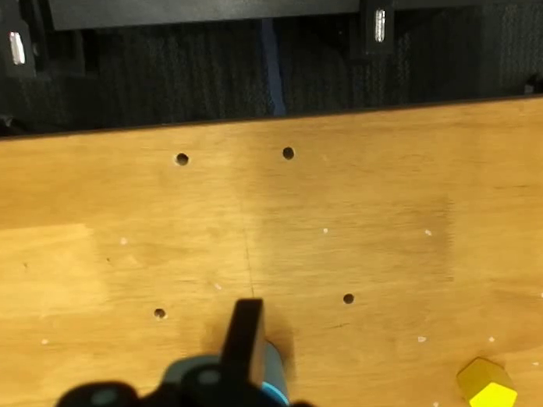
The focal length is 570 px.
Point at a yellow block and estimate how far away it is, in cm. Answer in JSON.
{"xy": [487, 392], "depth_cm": 50.1}
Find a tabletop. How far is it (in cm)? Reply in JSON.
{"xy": [53, 289], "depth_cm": 48.1}
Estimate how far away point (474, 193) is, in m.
0.464
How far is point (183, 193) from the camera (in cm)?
45.6
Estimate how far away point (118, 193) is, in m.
0.454
